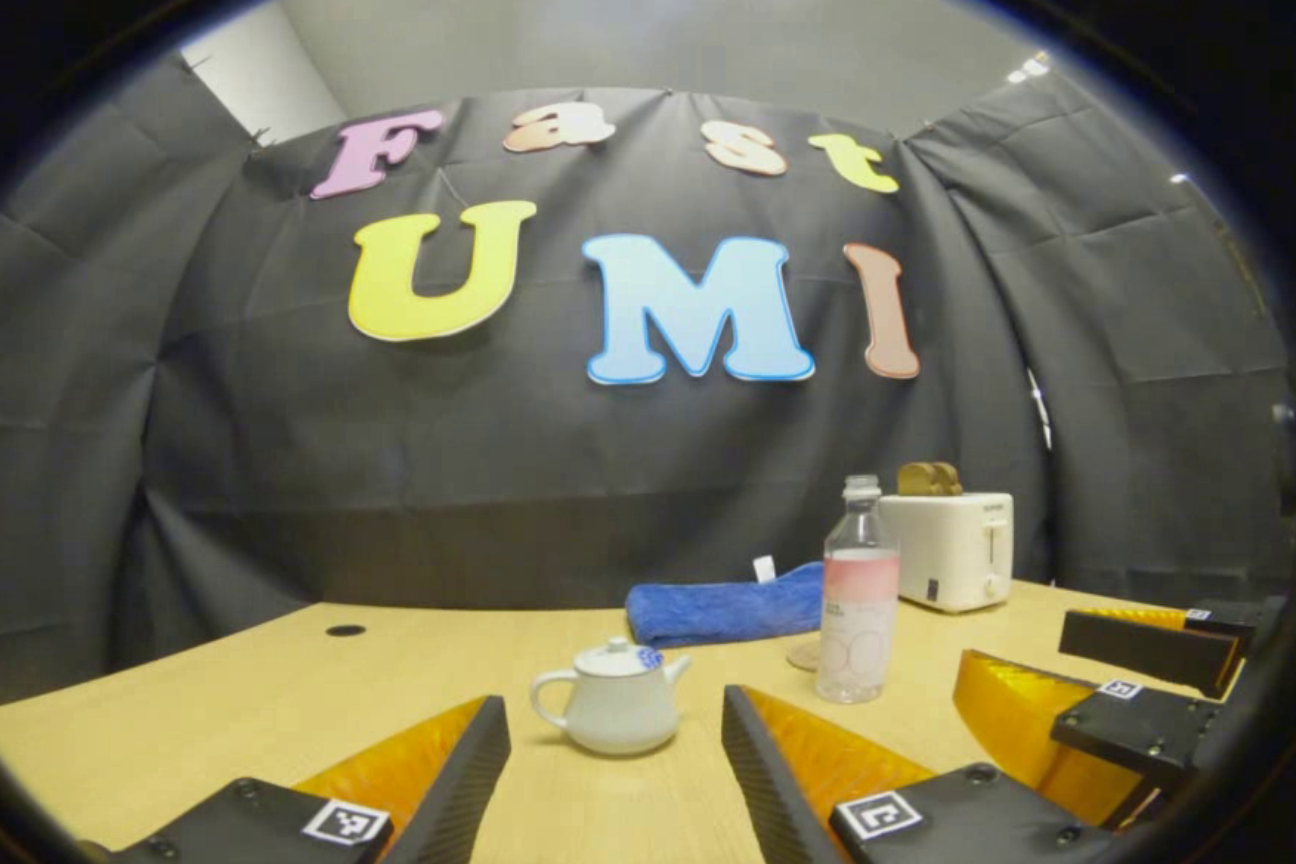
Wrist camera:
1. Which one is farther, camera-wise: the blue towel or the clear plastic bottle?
The blue towel is farther.
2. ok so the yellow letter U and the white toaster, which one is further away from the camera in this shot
The yellow letter U is the more distant one.
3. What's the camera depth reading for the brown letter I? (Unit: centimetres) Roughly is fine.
The camera is 73 centimetres from the brown letter I.
